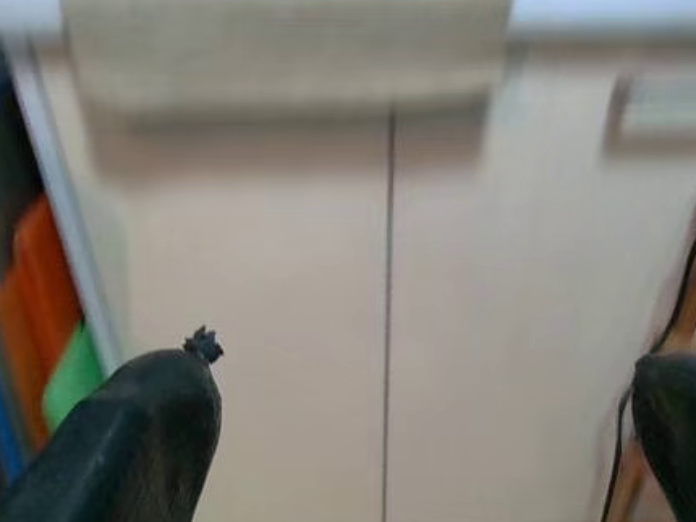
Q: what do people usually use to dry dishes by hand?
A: A dish towel
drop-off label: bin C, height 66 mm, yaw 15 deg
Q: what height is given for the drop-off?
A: The drop-off height is 66 mm.
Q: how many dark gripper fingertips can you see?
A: Two
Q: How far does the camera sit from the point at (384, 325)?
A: 26 inches
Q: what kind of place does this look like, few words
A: Indoors, facing pale panels
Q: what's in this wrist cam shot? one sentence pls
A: A blurry view of pale beige panels split by a dark vertical seam, with dark gripper fingertips at the bottom and some colored items along the left edge.
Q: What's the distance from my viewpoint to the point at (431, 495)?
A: 33 inches
